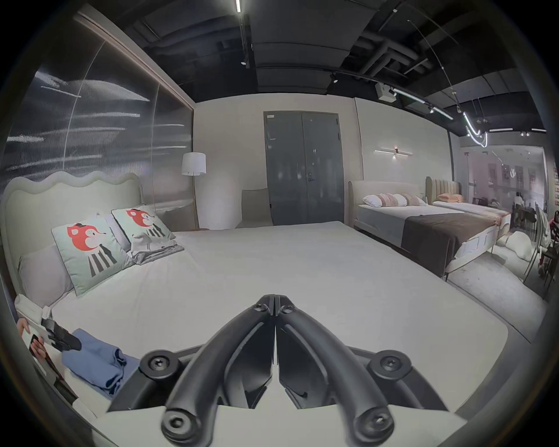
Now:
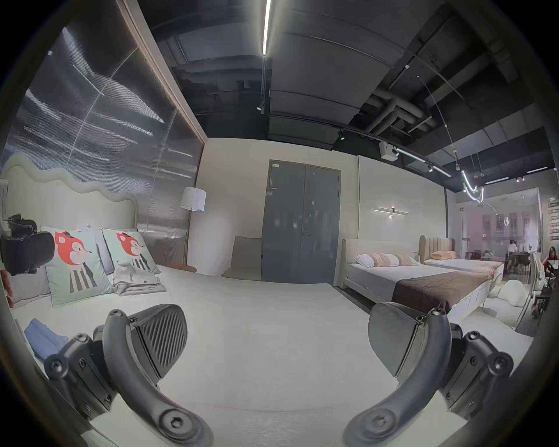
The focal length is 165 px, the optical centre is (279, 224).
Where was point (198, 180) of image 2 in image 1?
[194, 147]
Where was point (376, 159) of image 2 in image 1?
[373, 100]
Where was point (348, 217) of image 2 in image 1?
[351, 159]
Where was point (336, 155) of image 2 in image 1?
[331, 99]
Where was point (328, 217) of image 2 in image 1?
[331, 161]
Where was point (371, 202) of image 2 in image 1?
[373, 143]
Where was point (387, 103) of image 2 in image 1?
[379, 45]
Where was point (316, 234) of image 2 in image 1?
[321, 179]
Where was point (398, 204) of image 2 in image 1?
[401, 145]
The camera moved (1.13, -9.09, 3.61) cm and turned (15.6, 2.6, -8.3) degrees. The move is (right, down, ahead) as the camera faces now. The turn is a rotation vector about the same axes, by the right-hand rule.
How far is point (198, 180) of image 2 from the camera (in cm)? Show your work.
Same point in image 1: (194, 147)
Lens distortion: too large to triangulate
Depth ~ 288.0 cm
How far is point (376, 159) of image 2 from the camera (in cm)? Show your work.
Same point in image 1: (373, 100)
Lens distortion: too large to triangulate
Depth ~ 327.2 cm
